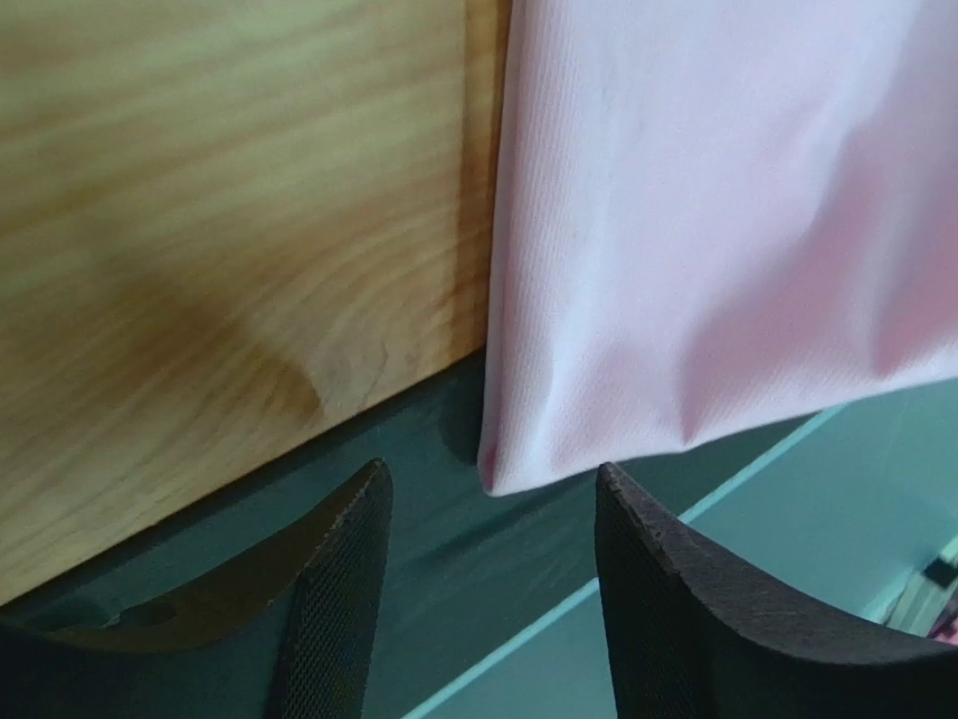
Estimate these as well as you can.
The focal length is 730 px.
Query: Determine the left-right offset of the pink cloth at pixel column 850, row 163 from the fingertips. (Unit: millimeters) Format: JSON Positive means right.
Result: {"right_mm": 99}
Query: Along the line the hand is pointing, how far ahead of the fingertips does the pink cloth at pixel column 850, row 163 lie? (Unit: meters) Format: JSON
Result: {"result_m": 0.094}
